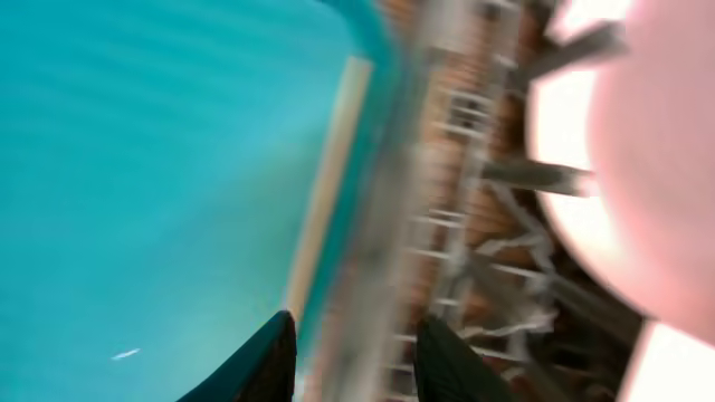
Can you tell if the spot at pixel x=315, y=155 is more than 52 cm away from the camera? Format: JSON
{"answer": false}
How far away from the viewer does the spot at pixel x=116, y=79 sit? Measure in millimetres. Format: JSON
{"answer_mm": 208}
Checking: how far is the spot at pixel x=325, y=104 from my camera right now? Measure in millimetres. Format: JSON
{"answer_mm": 209}
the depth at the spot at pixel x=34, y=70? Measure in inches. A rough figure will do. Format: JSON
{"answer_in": 8}
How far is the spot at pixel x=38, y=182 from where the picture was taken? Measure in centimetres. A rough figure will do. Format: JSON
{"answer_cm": 21}
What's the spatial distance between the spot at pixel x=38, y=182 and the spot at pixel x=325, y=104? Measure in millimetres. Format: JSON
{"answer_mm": 178}
